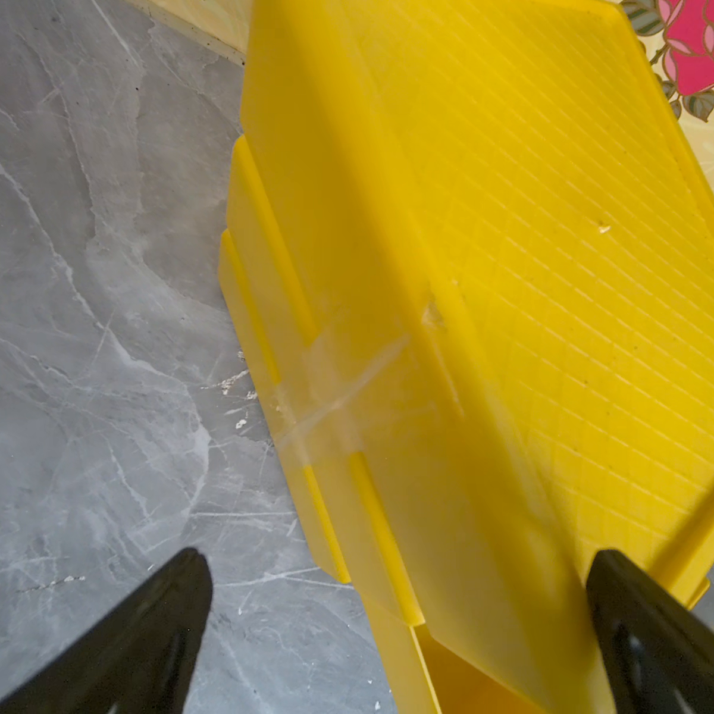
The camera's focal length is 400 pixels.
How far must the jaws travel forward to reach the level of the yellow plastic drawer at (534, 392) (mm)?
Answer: Around 30 mm to go.
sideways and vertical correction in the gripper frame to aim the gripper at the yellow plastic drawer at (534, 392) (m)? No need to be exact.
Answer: Move 0.04 m right and 0.03 m up.
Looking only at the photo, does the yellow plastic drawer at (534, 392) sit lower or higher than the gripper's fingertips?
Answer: In the photo, the yellow plastic drawer at (534, 392) appears higher than the gripper's fingertips.
